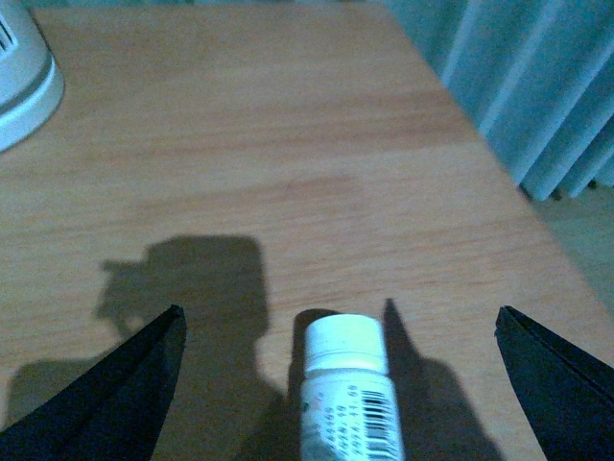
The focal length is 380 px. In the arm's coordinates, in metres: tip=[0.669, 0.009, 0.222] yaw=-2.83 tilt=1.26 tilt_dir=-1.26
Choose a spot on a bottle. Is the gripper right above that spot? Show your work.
Bottle: pixel (347, 388)
Spot straight below the gripper: (331, 352)
Offset right in the picture: about 0.005 m
Offset up in the picture: about -0.011 m
Picture right, in the arm's axes = (cos(yaw), sin(yaw)) = (cos(-2.83), sin(-2.83)) = (-0.952, -0.307)
Picture up, in the arm's axes = (-sin(yaw), cos(yaw)) = (0.307, -0.952)
Move = offset right * picture right + offset up * picture up = 0.005 * (-0.952, -0.307) + (-0.011) * (0.307, -0.952) = (-0.008, 0.009) m
Goal = tip + move = (0.669, 0.009) + (-0.008, 0.009) = (0.661, 0.018) m
Length of the move = sqrt((-0.008)^2 + 0.009^2) = 0.012 m
Lined up (within 0.02 m)? 0.012 < 0.02, so yes
